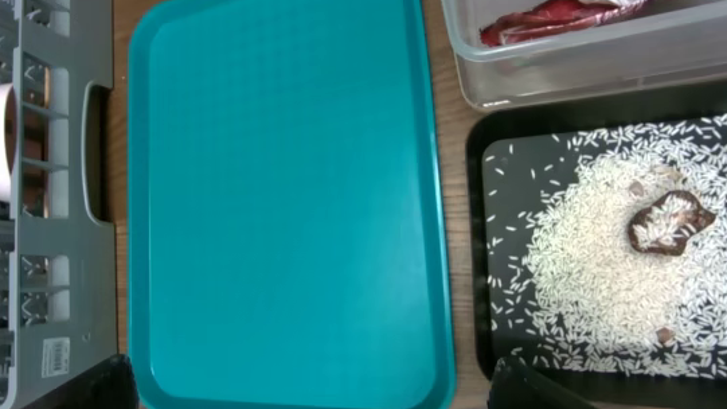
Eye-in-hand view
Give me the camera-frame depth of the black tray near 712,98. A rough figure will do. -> 28 cm.
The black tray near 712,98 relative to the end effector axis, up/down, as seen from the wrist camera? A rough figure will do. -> Up by 3 cm.
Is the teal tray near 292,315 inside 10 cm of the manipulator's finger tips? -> No.
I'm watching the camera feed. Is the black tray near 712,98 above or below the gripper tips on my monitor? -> Above.
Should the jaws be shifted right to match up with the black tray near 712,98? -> Yes.
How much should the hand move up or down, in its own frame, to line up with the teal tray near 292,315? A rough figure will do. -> Down by 16 cm.
